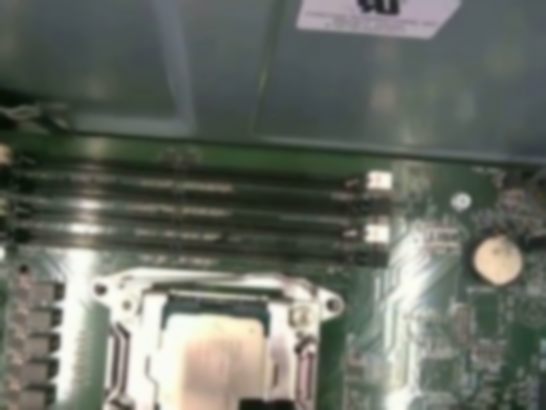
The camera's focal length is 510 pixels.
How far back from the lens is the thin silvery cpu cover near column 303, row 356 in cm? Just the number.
20.0
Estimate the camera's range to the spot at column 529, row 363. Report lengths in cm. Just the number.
21.6
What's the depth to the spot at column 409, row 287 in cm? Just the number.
21.4
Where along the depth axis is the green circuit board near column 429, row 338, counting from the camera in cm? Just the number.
21.2
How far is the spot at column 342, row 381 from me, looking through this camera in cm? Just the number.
20.6
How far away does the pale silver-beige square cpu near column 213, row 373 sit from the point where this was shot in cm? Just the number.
19.3
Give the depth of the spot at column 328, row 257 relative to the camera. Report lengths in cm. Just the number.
20.9
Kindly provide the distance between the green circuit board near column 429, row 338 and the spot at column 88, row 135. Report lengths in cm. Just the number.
16.4
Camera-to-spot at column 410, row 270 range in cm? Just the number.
21.5
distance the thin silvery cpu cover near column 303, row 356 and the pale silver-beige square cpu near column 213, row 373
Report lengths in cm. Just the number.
3.6
